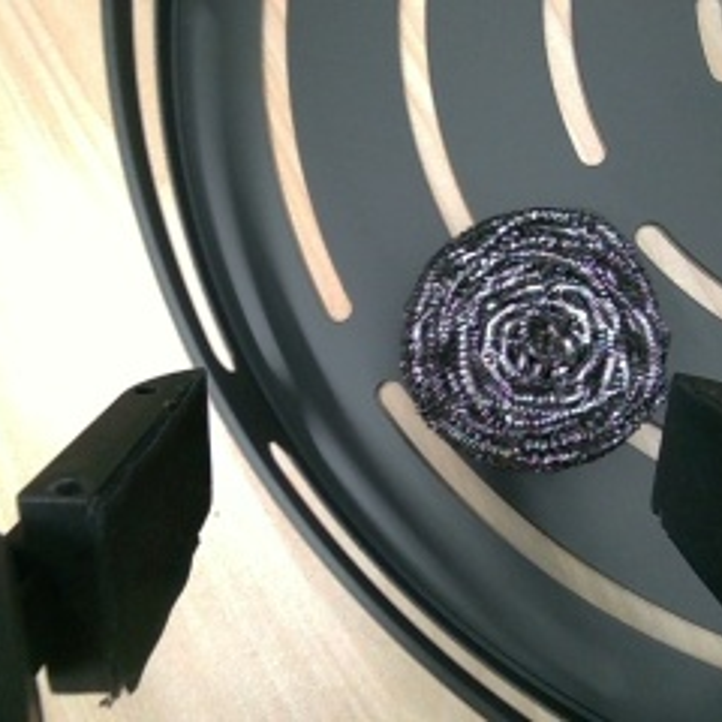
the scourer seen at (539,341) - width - 5 centimetres
